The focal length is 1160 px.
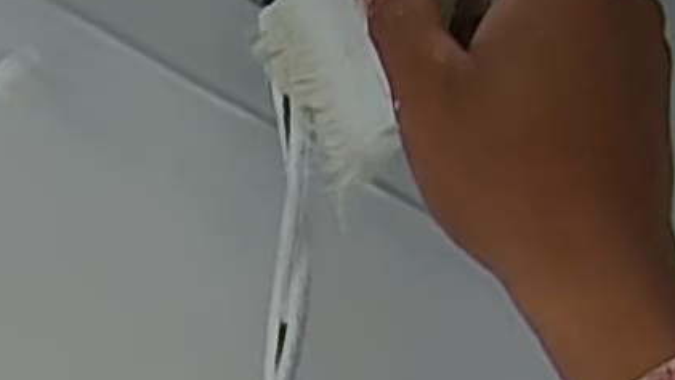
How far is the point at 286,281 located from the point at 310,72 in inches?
3.22

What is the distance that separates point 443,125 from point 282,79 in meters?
0.138

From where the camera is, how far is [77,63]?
0.443m

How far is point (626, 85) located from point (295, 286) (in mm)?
144

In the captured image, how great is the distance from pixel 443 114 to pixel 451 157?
0.012 m

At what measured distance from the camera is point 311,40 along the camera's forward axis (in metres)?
0.425

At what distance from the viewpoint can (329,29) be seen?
1.356 feet

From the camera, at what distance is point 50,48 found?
439 millimetres

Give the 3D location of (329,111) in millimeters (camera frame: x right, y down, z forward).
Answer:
(-3, -29, 427)

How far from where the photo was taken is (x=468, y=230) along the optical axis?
0.326 m

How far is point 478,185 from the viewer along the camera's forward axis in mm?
322

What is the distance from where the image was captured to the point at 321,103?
17.10 inches

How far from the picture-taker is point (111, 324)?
0.433 meters

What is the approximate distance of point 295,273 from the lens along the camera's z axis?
41.0cm

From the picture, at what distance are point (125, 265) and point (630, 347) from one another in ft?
0.683

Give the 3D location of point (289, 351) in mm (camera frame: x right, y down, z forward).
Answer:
(-16, 54, 391)

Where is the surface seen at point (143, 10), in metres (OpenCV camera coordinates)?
(-0.077, -0.071, 0.455)

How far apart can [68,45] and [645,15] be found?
22.3 cm
